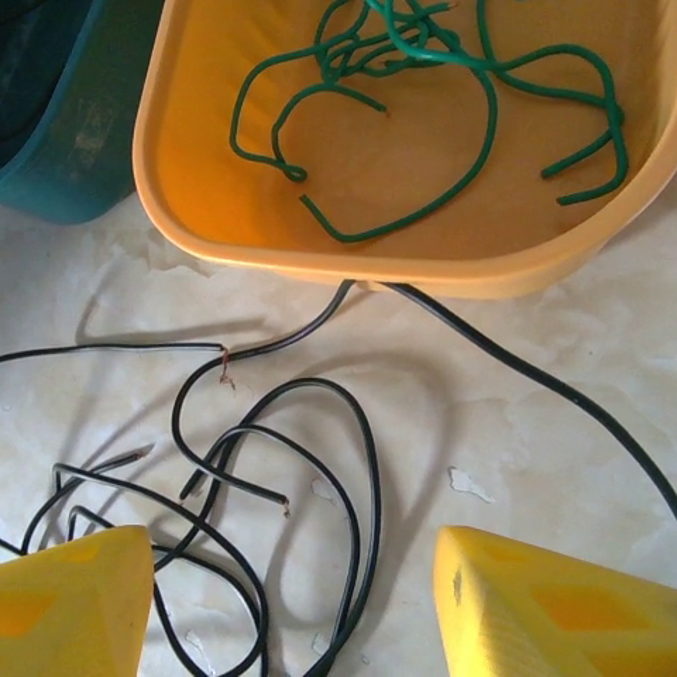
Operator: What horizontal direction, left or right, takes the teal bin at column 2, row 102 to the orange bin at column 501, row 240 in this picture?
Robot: right
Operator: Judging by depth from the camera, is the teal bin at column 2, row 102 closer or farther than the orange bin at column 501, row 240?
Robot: farther
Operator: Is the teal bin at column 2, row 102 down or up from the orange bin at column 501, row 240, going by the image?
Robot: up
